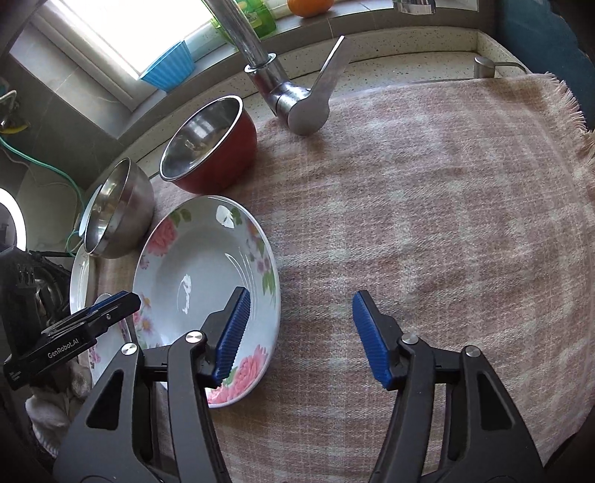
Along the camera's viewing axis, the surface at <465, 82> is 16.4 centimetres out.
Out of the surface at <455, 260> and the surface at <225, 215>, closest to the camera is the surface at <455, 260>.
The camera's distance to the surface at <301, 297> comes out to 16.2 centimetres.
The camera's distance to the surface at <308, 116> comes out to 18.5 centimetres.
